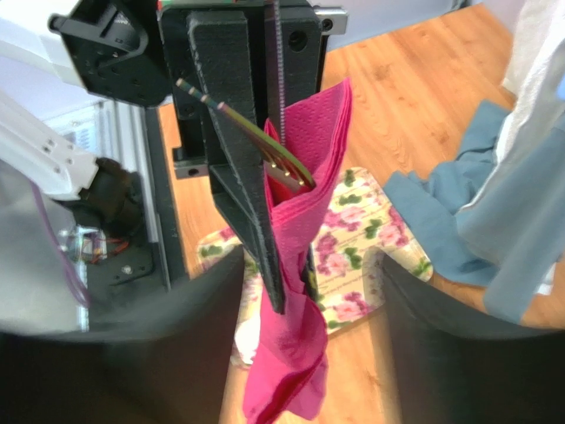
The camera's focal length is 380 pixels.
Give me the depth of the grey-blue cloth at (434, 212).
513mm
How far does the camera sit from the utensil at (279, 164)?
156mm
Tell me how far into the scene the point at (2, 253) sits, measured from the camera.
667mm
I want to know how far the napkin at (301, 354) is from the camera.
183mm
